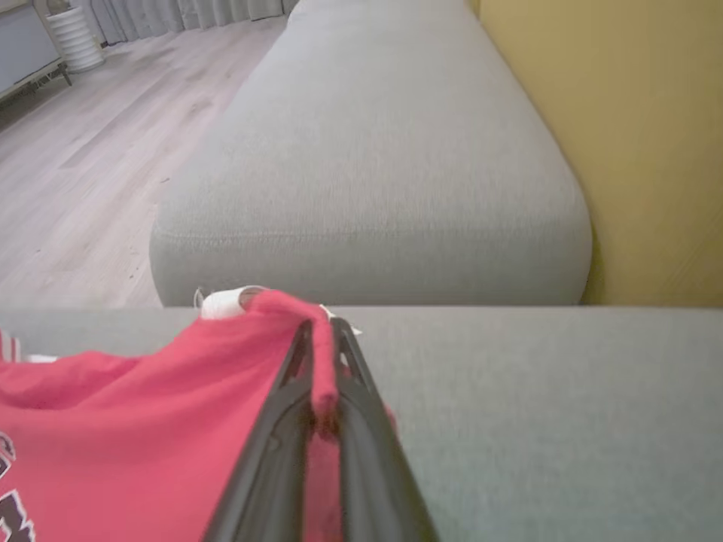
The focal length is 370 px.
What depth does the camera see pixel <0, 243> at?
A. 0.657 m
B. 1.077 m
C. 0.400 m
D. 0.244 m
B
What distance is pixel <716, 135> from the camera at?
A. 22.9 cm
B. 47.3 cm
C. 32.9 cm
C
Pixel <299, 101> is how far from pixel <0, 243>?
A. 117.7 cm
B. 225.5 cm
A
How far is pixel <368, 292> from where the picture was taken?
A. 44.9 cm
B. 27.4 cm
A
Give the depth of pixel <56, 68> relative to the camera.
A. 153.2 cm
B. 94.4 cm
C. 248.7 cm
C
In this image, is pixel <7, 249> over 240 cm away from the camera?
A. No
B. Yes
A
